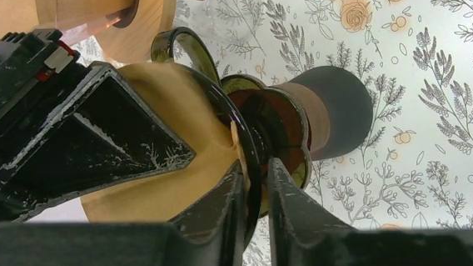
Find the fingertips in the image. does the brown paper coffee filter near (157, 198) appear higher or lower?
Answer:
lower
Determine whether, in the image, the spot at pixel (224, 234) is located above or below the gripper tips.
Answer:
below
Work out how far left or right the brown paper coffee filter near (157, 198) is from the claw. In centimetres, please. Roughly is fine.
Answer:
left by 5
